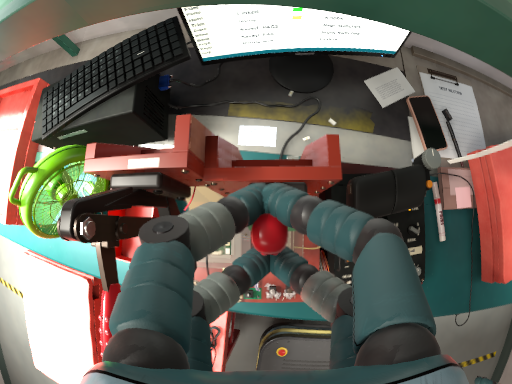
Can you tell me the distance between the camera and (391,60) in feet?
1.714

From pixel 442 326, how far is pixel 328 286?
1701 mm

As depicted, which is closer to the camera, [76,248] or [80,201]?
[80,201]

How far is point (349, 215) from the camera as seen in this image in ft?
0.267

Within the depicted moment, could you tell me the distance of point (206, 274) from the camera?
1.434 feet

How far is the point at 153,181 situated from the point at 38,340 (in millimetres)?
858

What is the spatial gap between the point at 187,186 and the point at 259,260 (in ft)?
0.498

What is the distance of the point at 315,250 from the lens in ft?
1.414

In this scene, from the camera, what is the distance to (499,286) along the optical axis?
1.398 ft

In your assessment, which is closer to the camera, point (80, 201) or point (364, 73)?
point (80, 201)

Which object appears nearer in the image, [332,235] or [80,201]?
[332,235]

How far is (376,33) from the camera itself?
38.4 cm

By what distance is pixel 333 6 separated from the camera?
0.117 meters

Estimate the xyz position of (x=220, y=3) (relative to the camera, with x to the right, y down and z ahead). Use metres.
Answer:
(-0.023, -0.121, 0.126)

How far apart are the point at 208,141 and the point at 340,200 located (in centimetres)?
28.8

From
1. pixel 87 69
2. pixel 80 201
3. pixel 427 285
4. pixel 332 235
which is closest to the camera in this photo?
pixel 332 235

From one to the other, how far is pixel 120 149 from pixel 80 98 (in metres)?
0.264

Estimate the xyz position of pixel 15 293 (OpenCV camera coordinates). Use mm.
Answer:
(-2042, 862, 1274)

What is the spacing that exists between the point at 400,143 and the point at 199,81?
49.1 centimetres

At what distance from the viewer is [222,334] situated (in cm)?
65.3

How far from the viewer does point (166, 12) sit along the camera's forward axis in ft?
1.718

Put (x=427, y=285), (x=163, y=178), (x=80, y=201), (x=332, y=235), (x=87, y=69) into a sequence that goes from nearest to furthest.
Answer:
(x=332, y=235) → (x=80, y=201) → (x=163, y=178) → (x=87, y=69) → (x=427, y=285)

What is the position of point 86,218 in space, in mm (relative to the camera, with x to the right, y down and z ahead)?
(-93, 15, 114)
